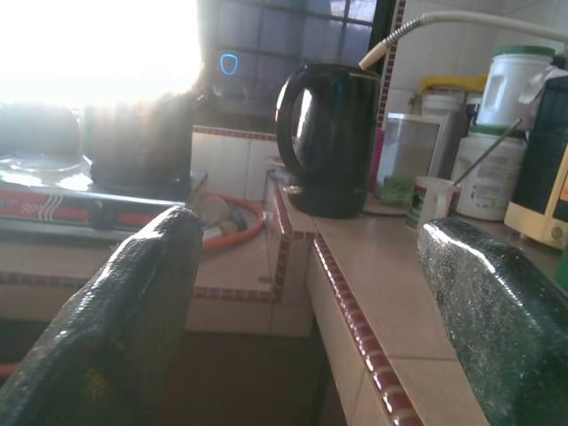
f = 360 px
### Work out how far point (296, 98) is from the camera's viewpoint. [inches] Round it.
Approx. 23in

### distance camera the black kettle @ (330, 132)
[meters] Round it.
Approx. 0.60m

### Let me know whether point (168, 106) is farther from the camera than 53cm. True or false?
True

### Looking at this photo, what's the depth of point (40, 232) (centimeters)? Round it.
Approx. 60cm

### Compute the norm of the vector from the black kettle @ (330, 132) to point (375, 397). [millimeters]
Approx. 432mm

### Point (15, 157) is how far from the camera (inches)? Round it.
Approx. 32in

